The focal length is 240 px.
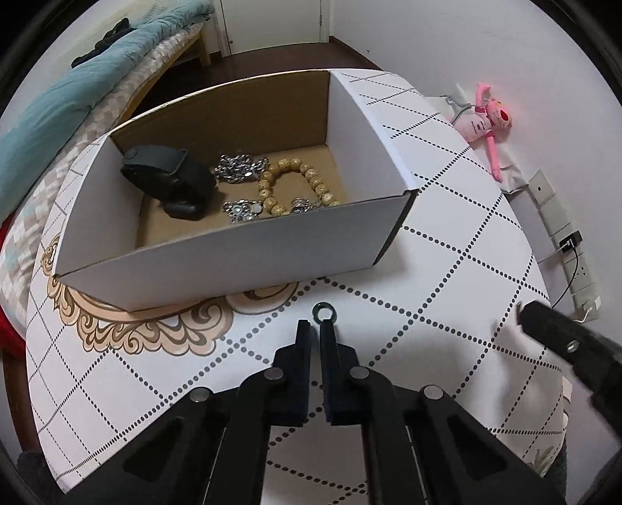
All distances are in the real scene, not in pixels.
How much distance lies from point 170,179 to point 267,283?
0.091 m

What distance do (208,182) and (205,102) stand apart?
0.059m

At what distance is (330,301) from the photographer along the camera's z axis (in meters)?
0.137

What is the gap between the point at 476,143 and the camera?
546 mm

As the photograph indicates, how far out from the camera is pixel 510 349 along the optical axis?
0.393 ft

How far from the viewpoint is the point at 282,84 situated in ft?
0.419

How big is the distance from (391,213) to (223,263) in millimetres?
73

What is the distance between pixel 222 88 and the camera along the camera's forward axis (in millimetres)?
119

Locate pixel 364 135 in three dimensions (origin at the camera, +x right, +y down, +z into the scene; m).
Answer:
(0.026, -0.065, 0.106)

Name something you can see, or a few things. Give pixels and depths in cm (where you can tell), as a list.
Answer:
- wooden bead bracelet [296,183]
- small dark metal ring [325,311]
- teal blanket [78,86]
- white cardboard box [241,249]: 9.0 cm

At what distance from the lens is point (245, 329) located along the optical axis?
130 millimetres

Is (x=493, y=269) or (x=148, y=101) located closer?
(x=493, y=269)

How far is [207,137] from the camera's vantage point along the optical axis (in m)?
0.150

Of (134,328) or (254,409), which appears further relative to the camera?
(134,328)

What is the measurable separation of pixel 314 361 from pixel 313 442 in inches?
1.90

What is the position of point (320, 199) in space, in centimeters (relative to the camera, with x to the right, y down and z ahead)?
(0.5, -4.5, 16.0)

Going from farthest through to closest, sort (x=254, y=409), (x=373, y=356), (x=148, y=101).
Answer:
(x=148, y=101)
(x=373, y=356)
(x=254, y=409)

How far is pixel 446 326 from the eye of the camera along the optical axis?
0.129 meters
